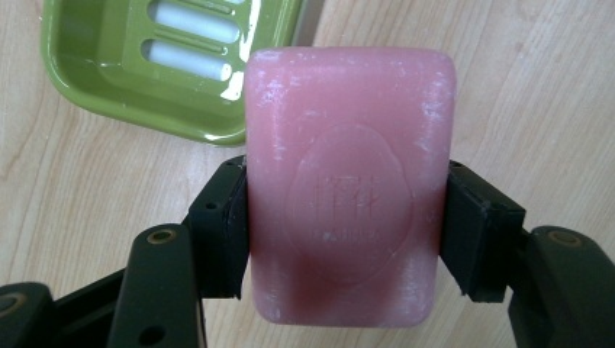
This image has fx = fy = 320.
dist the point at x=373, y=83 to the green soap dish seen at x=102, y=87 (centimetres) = 12.5
